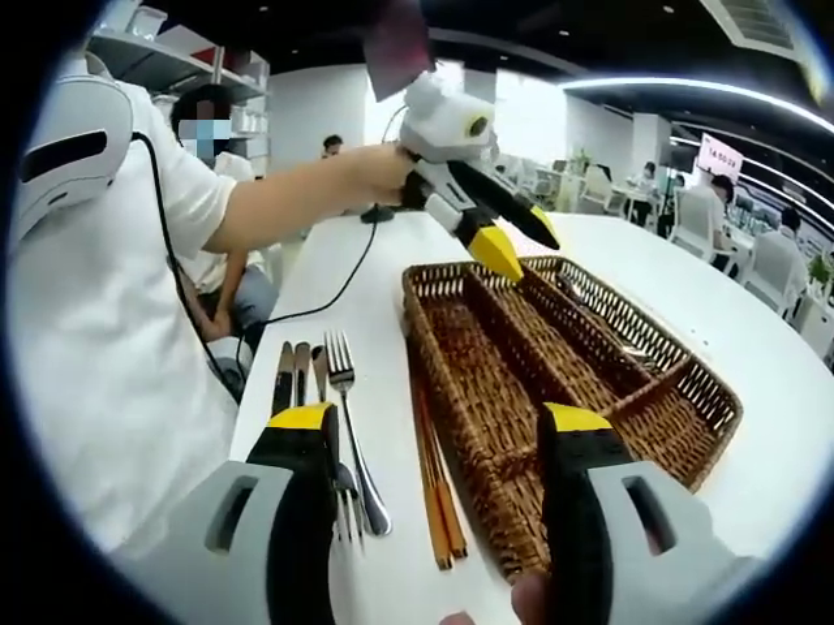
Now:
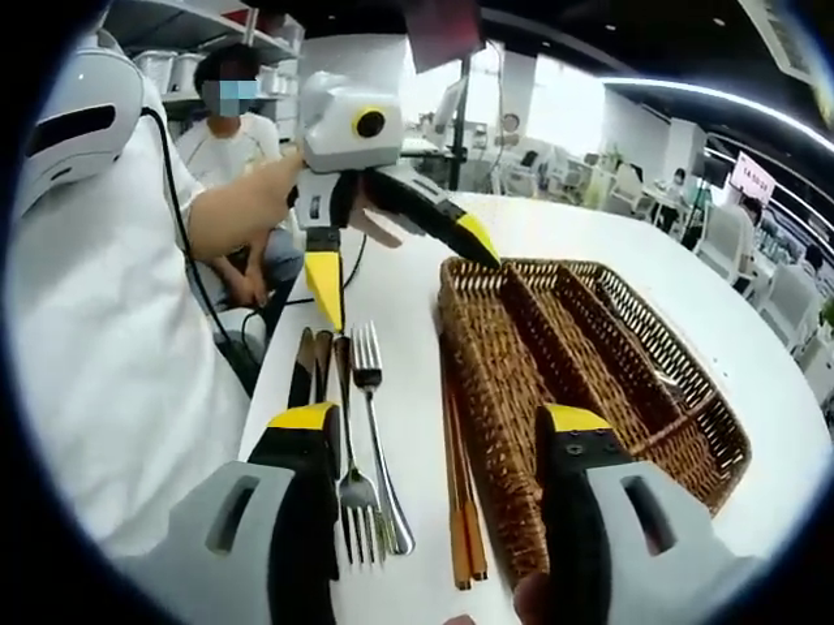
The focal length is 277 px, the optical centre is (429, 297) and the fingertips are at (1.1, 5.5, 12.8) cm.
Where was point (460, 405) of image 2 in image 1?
[427, 394]
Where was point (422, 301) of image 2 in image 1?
[388, 308]
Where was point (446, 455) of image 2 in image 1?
[416, 439]
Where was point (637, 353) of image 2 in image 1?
[604, 333]
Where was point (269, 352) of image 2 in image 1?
[253, 366]
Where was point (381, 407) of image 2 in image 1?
[354, 404]
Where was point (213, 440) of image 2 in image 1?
[207, 447]
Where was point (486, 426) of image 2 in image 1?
[452, 409]
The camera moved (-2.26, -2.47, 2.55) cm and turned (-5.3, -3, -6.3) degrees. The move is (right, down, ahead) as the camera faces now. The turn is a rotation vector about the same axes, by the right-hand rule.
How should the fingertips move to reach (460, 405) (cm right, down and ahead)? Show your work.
Same point in image 1: (427, 394)
Lens distortion: small
Without the rotation = (427, 394) rotated by (5.3, 3, 6.3) degrees = (432, 366)
Disparity in y = 366 - 405 = -39 px
Pixels from centre = 366 - 297 = 69 px
Depth = (focal length × move down - pixels from centre × move ahead) / disparity = (277 × (-2.47) - 69 × 2.55) / (-39) = (-684.19 - 175.95) / (-39) = -860.14 / (-39) = 22.1 cm
Right of the camera ≈ 2.6 cm
Down from the camera ≈ 9.2 cm
From the fingertips = (right, down, depth) - fingertips = (2.6, 9.2, 22.1) - (1.1, 5.5, 12.8) = (1.5, 3.7, 9.3) cm
Between the fingers? no
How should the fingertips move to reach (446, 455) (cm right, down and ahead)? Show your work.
Same point in image 1: (416, 439)
Lens distortion: too large to triangulate
Estimated depth ≈ 17.9 cm
Right of the camera ≈ 1.2 cm
Down from the camera ≈ 11.6 cm
From the fingertips = (right, down, depth) - fingertips = (1.2, 11.6, 17.9) - (1.1, 5.5, 12.8) = (0.1, 6.1, 5.1) cm
Between the fingers? no
